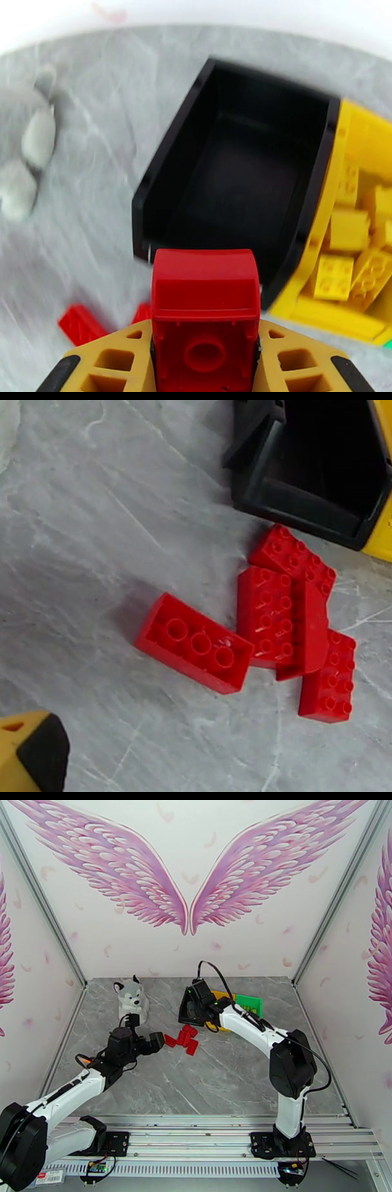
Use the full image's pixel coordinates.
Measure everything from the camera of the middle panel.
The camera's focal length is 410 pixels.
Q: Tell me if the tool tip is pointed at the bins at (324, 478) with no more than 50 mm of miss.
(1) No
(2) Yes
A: 1
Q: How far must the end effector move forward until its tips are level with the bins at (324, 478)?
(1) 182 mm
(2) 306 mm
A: 2
